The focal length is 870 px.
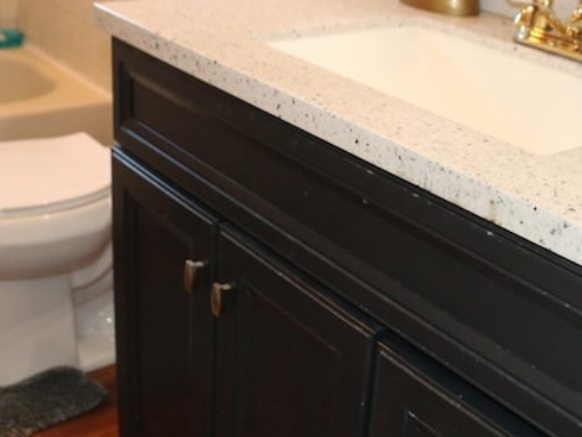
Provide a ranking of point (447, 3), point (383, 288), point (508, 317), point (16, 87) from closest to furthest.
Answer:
point (508, 317) < point (383, 288) < point (447, 3) < point (16, 87)

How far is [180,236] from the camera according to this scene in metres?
1.22

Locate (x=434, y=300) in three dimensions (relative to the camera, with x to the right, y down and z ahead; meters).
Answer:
(0.14, 0.08, 0.83)

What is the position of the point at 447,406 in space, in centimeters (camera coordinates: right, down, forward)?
(15, 18, 83)

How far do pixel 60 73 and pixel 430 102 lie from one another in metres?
1.75

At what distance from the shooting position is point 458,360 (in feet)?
2.67

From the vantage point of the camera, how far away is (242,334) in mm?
1135

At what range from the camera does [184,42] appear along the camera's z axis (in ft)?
3.57

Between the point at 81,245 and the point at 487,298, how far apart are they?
116 cm

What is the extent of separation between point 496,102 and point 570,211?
0.58 metres

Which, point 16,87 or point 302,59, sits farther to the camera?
point 16,87

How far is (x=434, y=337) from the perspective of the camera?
83 cm

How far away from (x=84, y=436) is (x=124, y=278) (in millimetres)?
548

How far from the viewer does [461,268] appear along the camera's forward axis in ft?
2.60

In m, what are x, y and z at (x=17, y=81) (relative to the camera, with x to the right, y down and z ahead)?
(-0.90, -0.45, 2.91)

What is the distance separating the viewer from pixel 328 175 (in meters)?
0.92

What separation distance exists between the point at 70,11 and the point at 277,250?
1.88m

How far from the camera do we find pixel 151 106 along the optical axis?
122 cm

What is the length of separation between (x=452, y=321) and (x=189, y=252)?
0.50 metres

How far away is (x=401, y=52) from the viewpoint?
4.38 feet

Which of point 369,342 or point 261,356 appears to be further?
point 261,356

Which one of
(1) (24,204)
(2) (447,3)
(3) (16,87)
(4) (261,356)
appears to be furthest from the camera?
(3) (16,87)

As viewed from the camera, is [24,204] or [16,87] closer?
[24,204]
